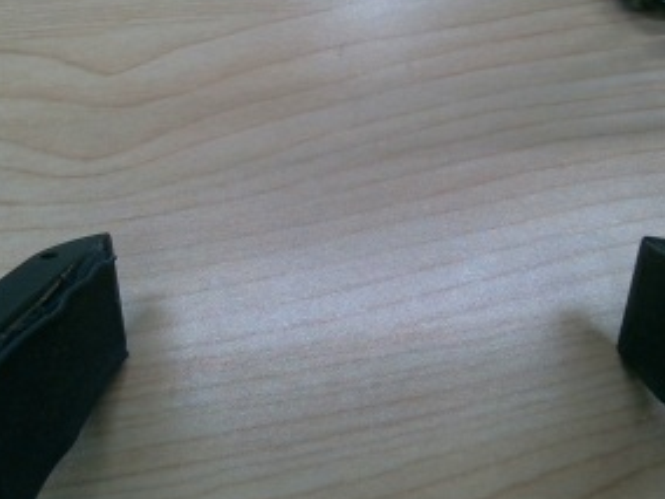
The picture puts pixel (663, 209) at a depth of 12 centimeters.
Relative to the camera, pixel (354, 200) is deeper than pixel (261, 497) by 3 centimeters.
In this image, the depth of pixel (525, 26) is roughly 15 centimeters.
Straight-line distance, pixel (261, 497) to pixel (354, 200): 7 centimeters.
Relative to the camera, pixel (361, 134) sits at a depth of 14 centimeters.
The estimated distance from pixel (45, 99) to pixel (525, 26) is 14 centimeters.
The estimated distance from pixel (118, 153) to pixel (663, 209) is 14 centimeters.
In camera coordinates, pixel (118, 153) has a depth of 13 centimeters.
